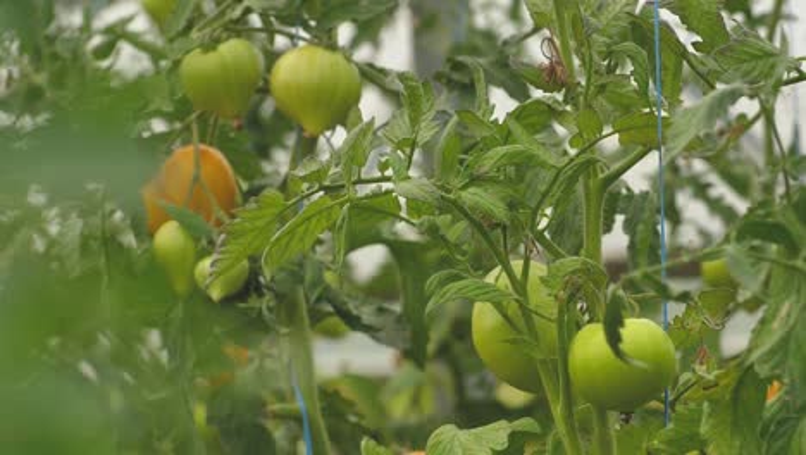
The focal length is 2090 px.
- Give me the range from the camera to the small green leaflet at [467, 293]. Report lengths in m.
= 1.13
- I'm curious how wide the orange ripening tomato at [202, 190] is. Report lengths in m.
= 0.07
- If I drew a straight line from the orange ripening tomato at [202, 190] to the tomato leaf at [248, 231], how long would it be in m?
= 0.48
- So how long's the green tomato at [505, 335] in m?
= 0.07
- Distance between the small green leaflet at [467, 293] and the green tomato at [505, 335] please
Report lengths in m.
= 0.10
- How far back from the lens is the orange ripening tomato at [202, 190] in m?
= 1.70
